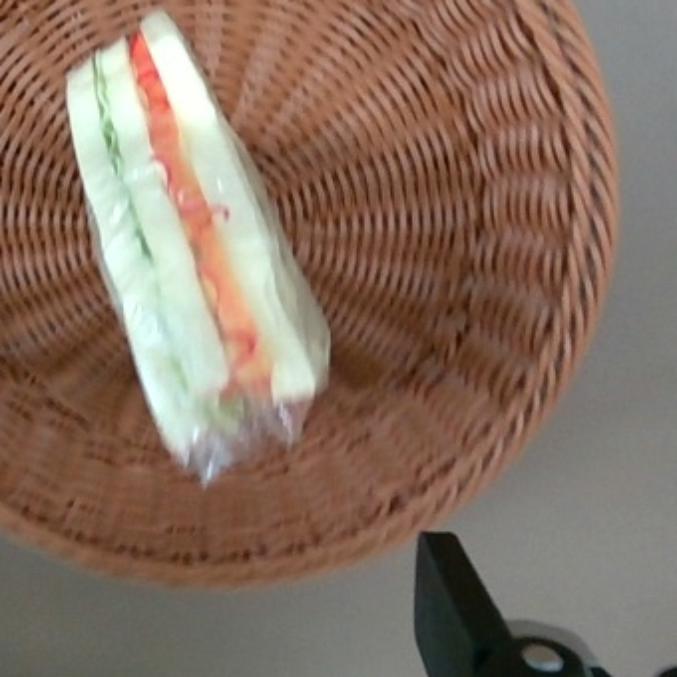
(1) Give me the side offset to the basket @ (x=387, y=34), measured from the fingertips. Answer in centimeters. Number only. Count left as positive.
Solution: -6.5
(2) The basket: how far in front of the fingers, along the direction the hand points (centimeters)? Number only.
Solution: 15.5
